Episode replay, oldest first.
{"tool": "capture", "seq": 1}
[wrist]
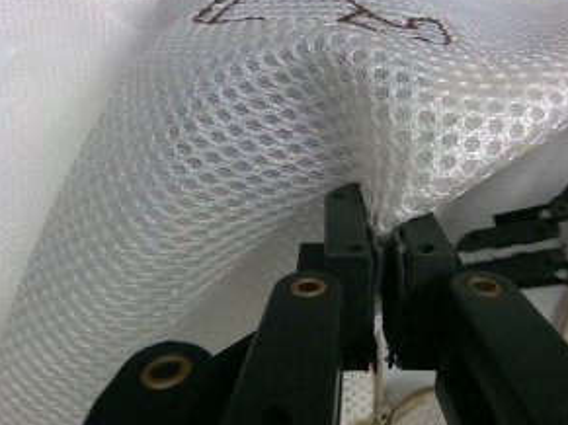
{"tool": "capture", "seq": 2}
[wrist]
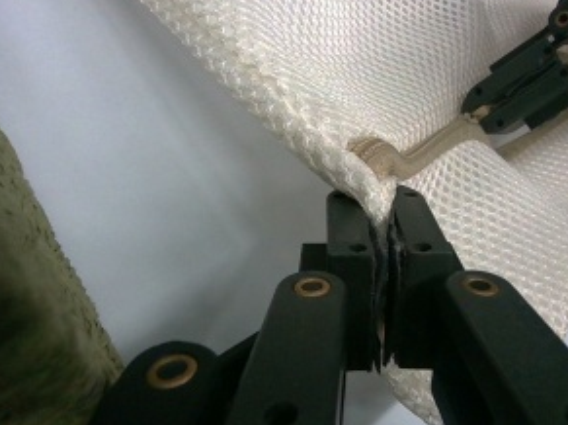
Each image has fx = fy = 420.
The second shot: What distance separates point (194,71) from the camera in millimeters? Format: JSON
{"value_mm": 176}
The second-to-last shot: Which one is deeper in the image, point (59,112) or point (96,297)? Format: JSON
{"value": "point (59,112)"}
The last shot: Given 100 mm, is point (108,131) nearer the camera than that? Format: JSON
{"value": false}
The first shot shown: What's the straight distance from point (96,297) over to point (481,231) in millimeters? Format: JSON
{"value_mm": 151}
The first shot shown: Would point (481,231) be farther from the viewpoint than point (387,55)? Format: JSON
{"value": true}
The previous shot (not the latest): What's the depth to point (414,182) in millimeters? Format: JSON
{"value_mm": 90}
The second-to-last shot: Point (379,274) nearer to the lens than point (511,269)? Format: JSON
{"value": true}
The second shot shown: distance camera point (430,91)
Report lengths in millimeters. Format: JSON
{"value_mm": 174}
